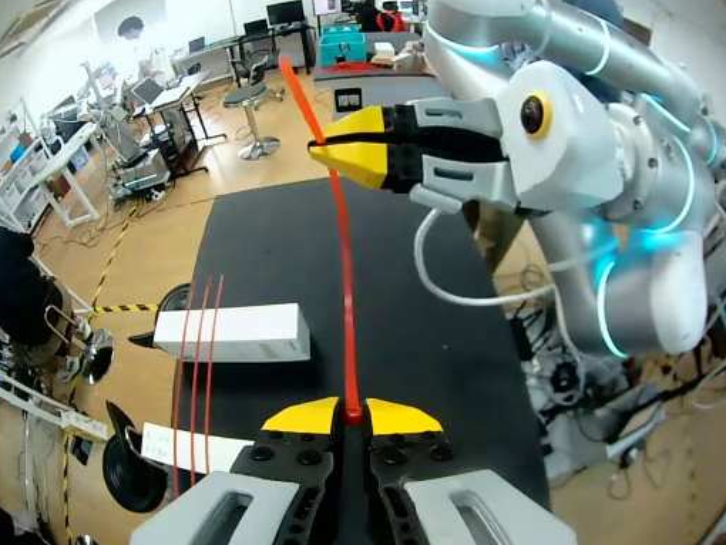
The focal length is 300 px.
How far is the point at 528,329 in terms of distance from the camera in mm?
1229

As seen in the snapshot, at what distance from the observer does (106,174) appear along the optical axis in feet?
7.484

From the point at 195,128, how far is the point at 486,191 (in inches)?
145.36

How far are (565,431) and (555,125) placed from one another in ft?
4.330

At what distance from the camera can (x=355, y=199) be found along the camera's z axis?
2.574 ft

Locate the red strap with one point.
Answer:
[350, 292]

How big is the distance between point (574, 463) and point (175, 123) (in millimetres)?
3846

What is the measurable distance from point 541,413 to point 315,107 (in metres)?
3.227

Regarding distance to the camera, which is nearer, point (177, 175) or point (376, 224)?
point (376, 224)

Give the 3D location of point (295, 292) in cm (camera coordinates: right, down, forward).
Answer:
(-14.2, 4.2, 62.2)

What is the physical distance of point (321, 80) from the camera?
55.79 inches

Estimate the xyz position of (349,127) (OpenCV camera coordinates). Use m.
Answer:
(-0.008, -0.087, 0.166)

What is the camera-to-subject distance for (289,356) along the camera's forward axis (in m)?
0.511

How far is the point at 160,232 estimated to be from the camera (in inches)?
73.87

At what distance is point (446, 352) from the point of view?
536 millimetres

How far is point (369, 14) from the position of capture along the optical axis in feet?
9.267

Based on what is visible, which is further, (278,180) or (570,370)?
(278,180)

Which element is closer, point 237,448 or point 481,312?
point 237,448
